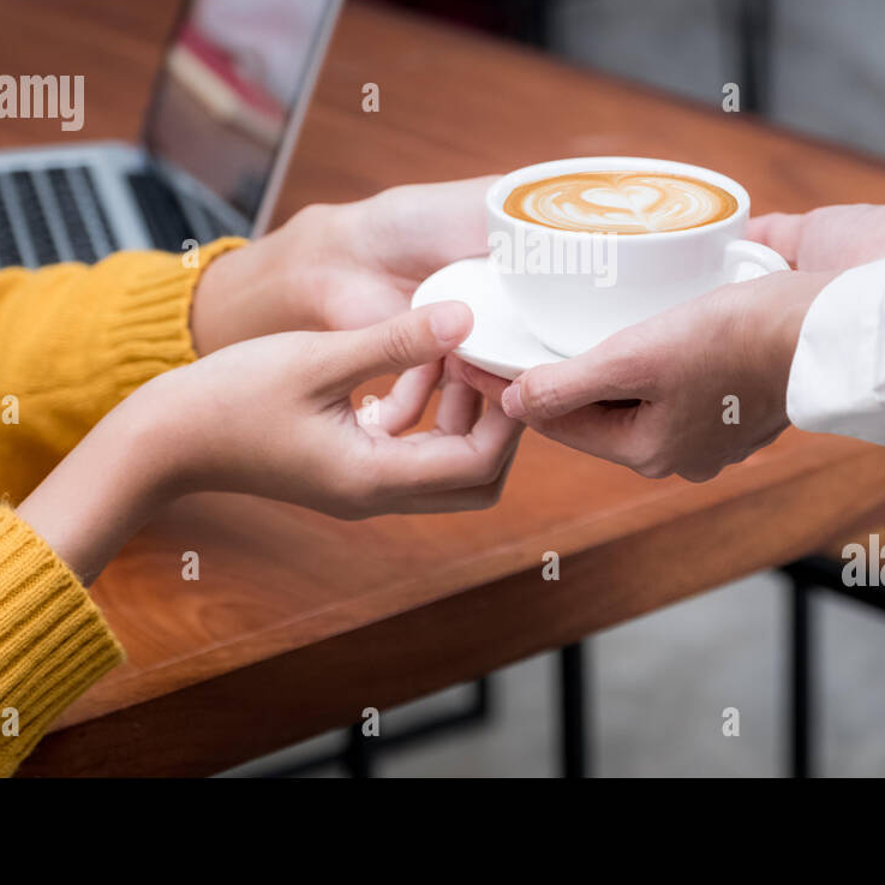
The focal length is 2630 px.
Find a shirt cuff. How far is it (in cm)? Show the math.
Location: (844, 358)
Opposite edges: (835, 434), (855, 267)
Size in the image = sqrt((855 - 835)**2 + (434 - 267)**2) = 168 px
True size ~ 6.4 cm
Depth = focal length * true size / size in the image = 2630 * 6.4 / 168 = 100.2 cm
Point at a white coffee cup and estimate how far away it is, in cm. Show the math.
Location: (615, 265)
Opposite edges: (494, 268), (771, 250)
Size in the image = sqrt((771 - 494)**2 + (268 - 250)**2) = 278 px
True size ~ 11.3 cm
Depth = focal length * true size / size in the image = 2630 * 11.3 / 278 = 106.9 cm
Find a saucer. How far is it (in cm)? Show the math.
Location: (489, 317)
Opposite edges: (442, 268), (530, 366)
Size in the image = sqrt((530 - 442)**2 + (366 - 268)**2) = 132 px
True size ~ 5.5 cm
Depth = focal length * true size / size in the image = 2630 * 5.5 / 132 = 109.6 cm
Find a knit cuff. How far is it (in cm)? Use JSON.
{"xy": [15, 626], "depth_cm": 101.2}
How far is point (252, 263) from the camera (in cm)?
121.9
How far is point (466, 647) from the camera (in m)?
1.082
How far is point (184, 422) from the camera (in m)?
1.076
